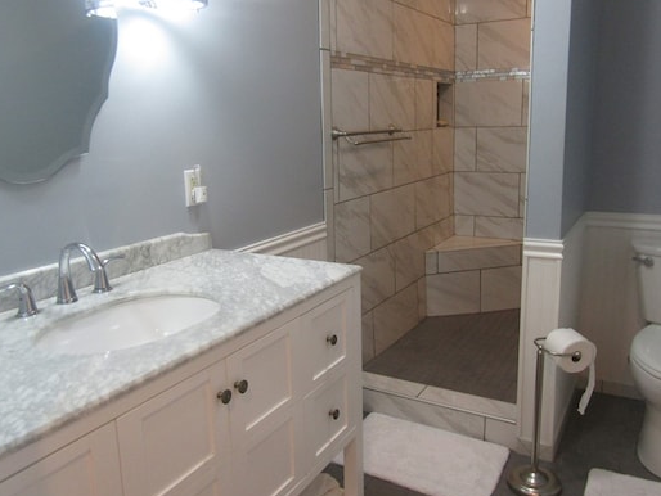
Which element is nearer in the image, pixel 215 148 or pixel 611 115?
pixel 215 148

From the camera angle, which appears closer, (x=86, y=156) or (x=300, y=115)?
(x=86, y=156)

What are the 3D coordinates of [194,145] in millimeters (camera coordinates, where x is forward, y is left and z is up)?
(1783, 424, 320)

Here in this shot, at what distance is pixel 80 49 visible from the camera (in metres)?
1.40

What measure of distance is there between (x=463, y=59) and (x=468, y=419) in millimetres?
2493

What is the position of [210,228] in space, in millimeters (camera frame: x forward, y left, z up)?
(1868, 392, 66)

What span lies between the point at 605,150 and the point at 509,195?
1268mm

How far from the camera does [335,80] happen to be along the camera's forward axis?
8.26 feet

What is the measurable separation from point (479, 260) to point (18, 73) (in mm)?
3017

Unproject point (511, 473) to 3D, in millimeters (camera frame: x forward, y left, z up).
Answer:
(2169, -676, -843)

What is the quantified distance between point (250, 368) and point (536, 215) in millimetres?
1362

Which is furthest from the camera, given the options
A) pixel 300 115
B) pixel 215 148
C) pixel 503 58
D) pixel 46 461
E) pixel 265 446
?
pixel 503 58

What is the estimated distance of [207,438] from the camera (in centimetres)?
111

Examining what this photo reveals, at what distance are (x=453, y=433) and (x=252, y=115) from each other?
5.08 ft

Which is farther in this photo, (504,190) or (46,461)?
(504,190)

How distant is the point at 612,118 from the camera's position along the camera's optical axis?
2612 mm

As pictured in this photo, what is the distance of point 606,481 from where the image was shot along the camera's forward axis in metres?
2.11

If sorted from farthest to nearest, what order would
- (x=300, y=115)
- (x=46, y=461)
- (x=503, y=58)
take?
(x=503, y=58)
(x=300, y=115)
(x=46, y=461)

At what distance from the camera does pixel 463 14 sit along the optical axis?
382 centimetres

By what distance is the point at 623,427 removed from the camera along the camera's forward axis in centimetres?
249

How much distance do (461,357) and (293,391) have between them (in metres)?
1.95

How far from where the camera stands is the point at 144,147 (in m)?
1.61

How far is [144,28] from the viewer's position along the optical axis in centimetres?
157
